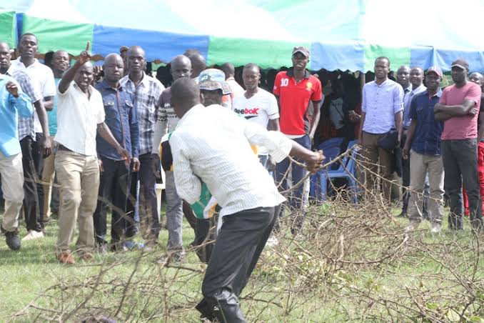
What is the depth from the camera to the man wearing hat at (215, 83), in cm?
910.9
